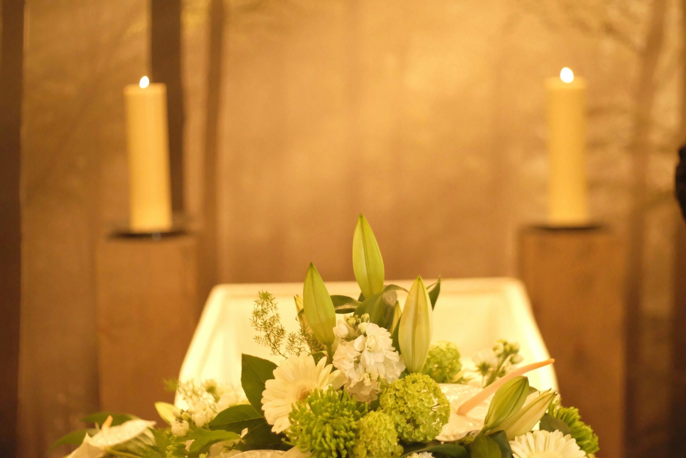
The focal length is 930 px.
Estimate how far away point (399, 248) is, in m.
2.224
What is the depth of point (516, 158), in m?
2.188
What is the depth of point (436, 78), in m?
2.176
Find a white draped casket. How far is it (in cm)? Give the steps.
Location: (451, 319)
Edge pixels: (195, 330), (533, 319)
Span in the image = sqrt((533 - 195)^2 + (330 - 319)^2) = 338 px
Real span: about 59.6 cm
Depth = focal length * real span / span in the image = 930 * 59.6 / 338 = 164.0 cm
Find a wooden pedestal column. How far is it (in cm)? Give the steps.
Location: (144, 319)
Edge pixels: (130, 412), (153, 239)
Span in the image = sqrt((153 - 130)^2 + (412 - 239)^2) = 175 px
Real span: about 34.9 cm
Depth = focal length * real span / span in the image = 930 * 34.9 / 175 = 185.5 cm
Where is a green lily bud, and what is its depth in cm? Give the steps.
Location: (416, 327)
Edge pixels: (413, 371), (418, 276)
Span in the image = sqrt((418 - 413)^2 + (371 - 276)^2) = 95 px
Real span: about 9.1 cm
Depth = focal length * real span / span in the image = 930 * 9.1 / 95 = 89.1 cm
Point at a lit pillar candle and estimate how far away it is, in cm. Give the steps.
Location: (567, 149)
Edge pixels: (566, 67), (569, 225)
Span in the image = sqrt((569 - 566)^2 + (225 - 67)^2) = 158 px
Real span: about 31.2 cm
Depth = focal length * real span / span in the image = 930 * 31.2 / 158 = 183.6 cm
